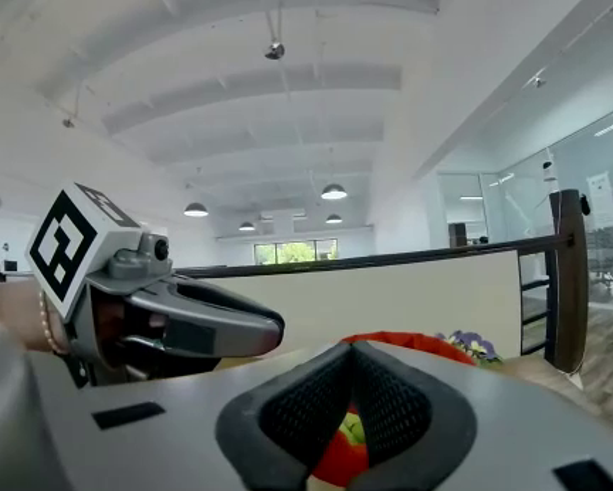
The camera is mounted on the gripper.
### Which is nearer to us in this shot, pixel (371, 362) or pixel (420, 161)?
pixel (371, 362)

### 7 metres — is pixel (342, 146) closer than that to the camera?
Yes

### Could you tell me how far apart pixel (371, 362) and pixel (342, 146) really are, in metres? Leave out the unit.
4.79

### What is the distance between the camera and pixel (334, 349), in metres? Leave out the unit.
0.10

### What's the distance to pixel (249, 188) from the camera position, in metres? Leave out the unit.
5.61

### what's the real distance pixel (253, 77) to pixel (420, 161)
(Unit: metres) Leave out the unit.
2.81

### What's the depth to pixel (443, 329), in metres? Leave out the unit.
0.65

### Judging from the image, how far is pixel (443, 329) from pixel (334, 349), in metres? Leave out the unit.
0.77

